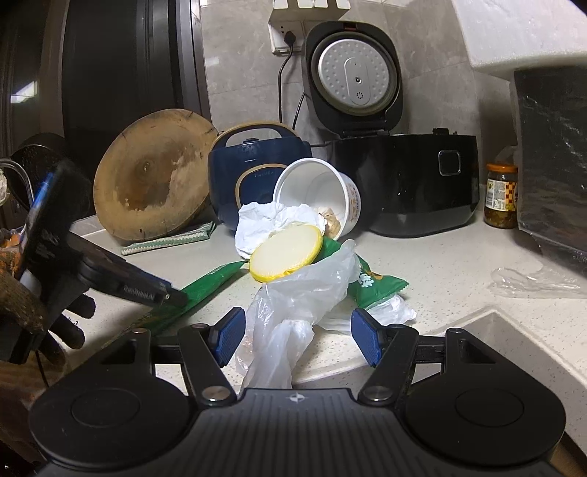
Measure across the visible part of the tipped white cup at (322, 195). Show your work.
Physical span ~ 14.5 cm
Edges: (283, 170), (358, 218)
Apparent span = sqrt((358 - 283)**2 + (218 - 170)**2) = 89 px
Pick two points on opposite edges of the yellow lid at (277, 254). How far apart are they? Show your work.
Physical span ~ 11.1 cm
Edges: (249, 269), (322, 233)
Apparent span = sqrt((322 - 249)**2 + (269 - 233)**2) = 81 px
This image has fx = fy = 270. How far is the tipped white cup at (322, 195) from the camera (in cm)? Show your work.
Distance from the camera = focal length * physical span / apparent span = 270 * 14.5 / 89 = 44.0 cm
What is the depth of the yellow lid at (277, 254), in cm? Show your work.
Distance from the camera = focal length * physical span / apparent span = 270 * 11.1 / 81 = 37.0 cm
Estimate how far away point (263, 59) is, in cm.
59.8
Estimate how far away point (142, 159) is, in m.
0.587
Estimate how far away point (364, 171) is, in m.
0.434
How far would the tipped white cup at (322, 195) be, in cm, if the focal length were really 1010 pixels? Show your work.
Distance from the camera = focal length * physical span / apparent span = 1010 * 14.5 / 89 = 164.6 cm
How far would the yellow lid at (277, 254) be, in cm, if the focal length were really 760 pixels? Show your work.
Distance from the camera = focal length * physical span / apparent span = 760 * 11.1 / 81 = 104.1 cm
